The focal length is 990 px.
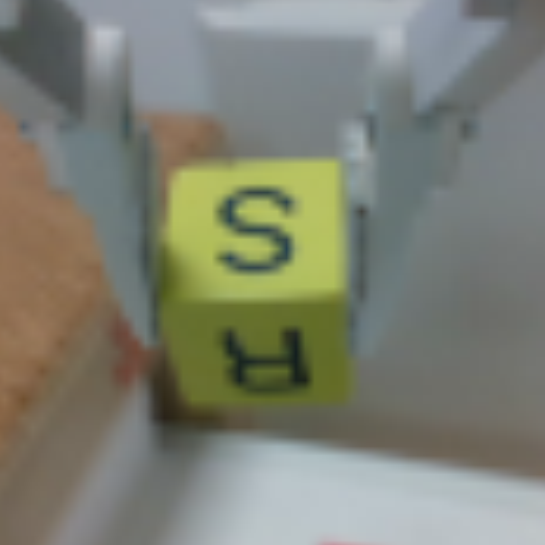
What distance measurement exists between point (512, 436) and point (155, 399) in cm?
14.2

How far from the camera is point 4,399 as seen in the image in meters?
0.254

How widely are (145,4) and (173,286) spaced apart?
20.6 centimetres

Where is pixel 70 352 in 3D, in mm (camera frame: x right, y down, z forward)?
(-55, 22, 269)

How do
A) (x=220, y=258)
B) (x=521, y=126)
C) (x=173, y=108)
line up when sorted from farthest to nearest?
(x=173, y=108) > (x=521, y=126) > (x=220, y=258)

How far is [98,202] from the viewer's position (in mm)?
174

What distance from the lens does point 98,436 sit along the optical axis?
0.893ft

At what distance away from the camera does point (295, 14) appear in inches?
13.59

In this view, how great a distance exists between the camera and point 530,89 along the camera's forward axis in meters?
0.321

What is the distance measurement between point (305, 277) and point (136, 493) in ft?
0.622

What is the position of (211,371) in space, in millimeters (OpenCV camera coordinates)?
(-14, 23, 231)

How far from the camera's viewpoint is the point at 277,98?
35.2 cm

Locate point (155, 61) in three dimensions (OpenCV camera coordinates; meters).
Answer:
(-0.046, -0.083, 0.390)

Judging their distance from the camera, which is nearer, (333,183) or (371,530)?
(333,183)

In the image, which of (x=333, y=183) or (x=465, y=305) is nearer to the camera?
(x=333, y=183)

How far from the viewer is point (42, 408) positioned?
249 mm

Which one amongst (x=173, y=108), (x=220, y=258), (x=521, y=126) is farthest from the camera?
(x=173, y=108)

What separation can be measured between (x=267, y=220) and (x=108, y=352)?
8.1 cm

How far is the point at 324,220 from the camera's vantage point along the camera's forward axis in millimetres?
215

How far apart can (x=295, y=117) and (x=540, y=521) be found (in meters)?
0.169

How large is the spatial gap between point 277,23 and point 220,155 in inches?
2.13

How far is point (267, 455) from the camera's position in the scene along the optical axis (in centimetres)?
38.4
